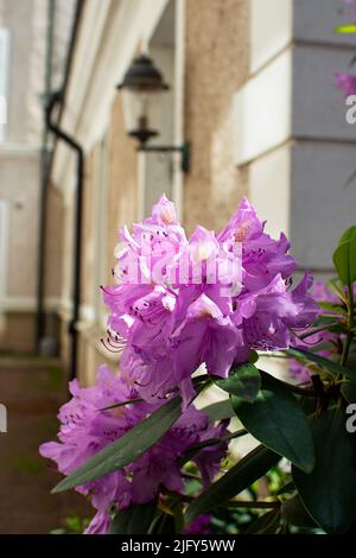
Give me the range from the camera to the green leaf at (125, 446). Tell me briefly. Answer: The camera sees the green leaf at (125, 446) at a depth of 903 mm.
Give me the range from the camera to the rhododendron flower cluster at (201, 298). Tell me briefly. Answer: The camera sees the rhododendron flower cluster at (201, 298) at a depth of 887 mm.
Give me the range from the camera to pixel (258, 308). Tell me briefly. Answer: The camera sees pixel (258, 308) at a depth of 897 mm.
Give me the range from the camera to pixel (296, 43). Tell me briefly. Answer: The camera sees pixel (296, 43) at a depth of 1268 mm.
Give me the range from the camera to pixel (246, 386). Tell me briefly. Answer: The camera sees pixel (246, 386) at a depth of 882 mm.
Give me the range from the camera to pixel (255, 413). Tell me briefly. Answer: The camera sees pixel (255, 413) at a depth of 885 mm.
